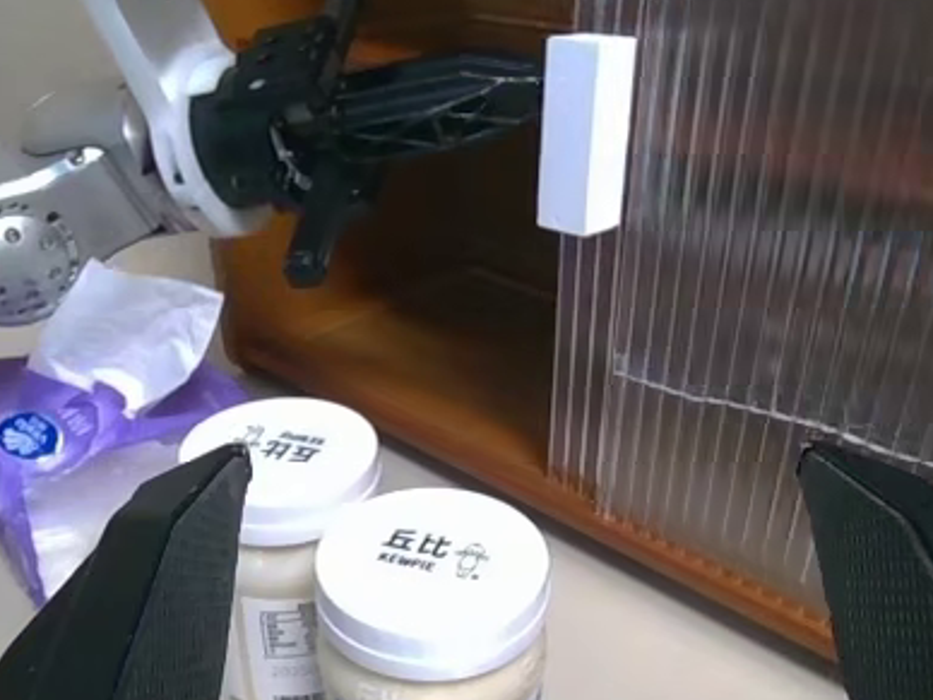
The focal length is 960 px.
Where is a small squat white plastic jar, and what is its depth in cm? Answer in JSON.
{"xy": [429, 578], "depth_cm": 21.9}
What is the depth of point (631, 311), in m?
0.306
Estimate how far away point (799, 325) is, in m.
0.271
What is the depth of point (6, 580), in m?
0.348
